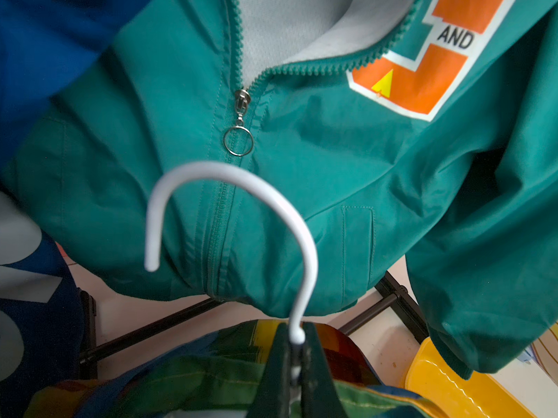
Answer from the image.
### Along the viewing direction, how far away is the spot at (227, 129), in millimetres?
154 mm

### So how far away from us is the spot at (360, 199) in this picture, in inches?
6.7 in

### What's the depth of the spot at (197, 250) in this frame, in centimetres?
18.9 cm

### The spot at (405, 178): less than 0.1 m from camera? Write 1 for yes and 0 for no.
0

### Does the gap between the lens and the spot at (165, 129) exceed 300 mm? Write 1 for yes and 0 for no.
0

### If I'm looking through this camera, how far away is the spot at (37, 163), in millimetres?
164 mm

